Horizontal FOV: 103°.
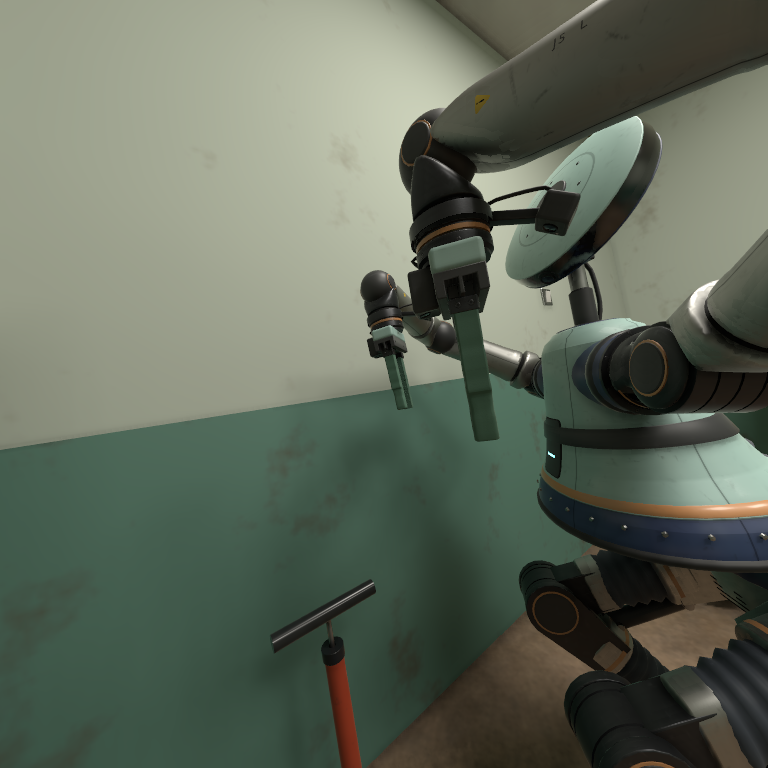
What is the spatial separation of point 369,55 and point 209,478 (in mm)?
1475

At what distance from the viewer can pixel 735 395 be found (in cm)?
28.1

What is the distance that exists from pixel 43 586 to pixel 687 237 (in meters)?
3.067

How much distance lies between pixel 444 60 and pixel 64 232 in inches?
64.10

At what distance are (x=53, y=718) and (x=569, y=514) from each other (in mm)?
880

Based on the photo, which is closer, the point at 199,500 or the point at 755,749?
the point at 755,749

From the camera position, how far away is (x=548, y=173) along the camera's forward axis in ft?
5.793

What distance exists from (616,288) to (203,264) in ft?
8.357

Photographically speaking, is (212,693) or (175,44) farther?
(175,44)

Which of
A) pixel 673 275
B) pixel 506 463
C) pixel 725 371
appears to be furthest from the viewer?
pixel 673 275

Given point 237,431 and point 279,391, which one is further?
point 279,391

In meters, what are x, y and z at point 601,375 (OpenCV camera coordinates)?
(0.290, -0.011, 0.401)

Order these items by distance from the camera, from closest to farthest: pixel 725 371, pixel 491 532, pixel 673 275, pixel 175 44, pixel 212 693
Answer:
1. pixel 725 371
2. pixel 212 693
3. pixel 175 44
4. pixel 491 532
5. pixel 673 275

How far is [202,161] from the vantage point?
2.345 feet

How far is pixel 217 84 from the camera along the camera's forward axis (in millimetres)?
759

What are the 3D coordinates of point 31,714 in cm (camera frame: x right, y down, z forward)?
(-54.4, 51.0, 46.5)

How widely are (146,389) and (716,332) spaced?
0.831m

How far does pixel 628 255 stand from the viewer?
211.6cm

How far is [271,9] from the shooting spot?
87.6cm

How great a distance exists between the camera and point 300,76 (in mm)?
900

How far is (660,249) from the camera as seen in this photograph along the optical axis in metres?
1.978

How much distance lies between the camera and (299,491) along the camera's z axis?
73.2 centimetres

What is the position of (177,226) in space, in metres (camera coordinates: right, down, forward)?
(-0.458, -0.349, 0.667)
